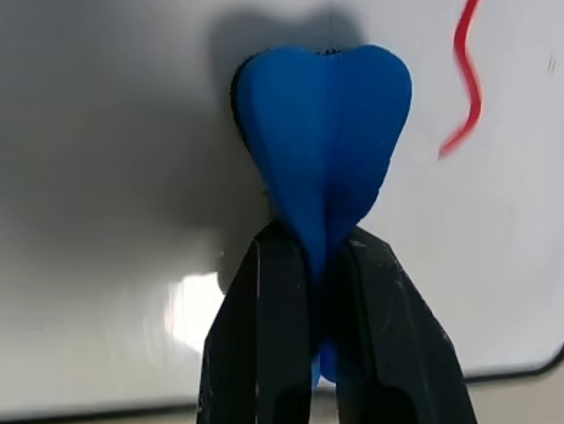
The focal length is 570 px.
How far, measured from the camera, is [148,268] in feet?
0.419

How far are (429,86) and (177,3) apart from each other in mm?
62

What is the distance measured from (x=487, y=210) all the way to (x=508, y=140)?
0.064ft

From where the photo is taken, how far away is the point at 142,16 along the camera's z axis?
0.109 metres

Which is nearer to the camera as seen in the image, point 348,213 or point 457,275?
point 348,213

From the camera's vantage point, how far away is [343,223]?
11.2cm

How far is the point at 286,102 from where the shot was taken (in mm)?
108

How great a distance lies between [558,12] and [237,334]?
4.47 inches

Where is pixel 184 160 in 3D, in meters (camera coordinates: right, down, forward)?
(-0.021, -0.011, 0.122)

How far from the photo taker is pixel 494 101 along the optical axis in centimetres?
14.2

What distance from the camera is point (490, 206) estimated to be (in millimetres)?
153

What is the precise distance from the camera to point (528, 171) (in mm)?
154

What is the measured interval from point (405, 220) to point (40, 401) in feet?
0.322

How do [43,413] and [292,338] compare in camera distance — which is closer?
[292,338]

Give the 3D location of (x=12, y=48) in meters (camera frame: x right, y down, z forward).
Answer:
(-0.050, -0.031, 0.103)

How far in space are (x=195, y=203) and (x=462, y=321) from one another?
8.7 cm

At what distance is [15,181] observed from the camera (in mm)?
112

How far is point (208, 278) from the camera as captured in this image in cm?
13.4

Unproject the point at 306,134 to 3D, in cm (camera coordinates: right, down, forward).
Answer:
(0.5, -1.5, 11.0)

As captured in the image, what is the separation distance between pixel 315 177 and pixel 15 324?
0.238ft

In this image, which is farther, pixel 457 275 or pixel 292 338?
pixel 457 275
